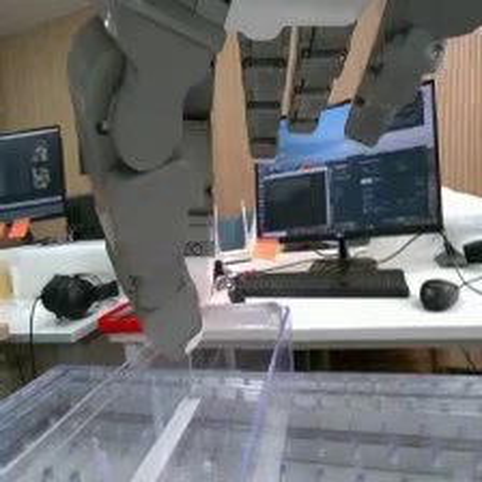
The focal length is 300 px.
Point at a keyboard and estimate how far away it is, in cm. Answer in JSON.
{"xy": [388, 282], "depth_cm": 70.0}
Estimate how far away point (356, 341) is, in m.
0.552
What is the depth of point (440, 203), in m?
0.798
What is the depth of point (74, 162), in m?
3.204
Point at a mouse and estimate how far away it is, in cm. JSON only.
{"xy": [435, 295], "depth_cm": 56.7}
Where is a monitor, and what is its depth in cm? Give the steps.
Position in the image: (323, 183)
Edge pixels: (256, 172), (438, 156)
Apparent span = √((438 − 256)² + (172 − 156)²) = 183 px
Real span ≈ 53.3 cm
Distance = focal length × real span / apparent span = 300 × 53.3 / 183 = 87.4 cm
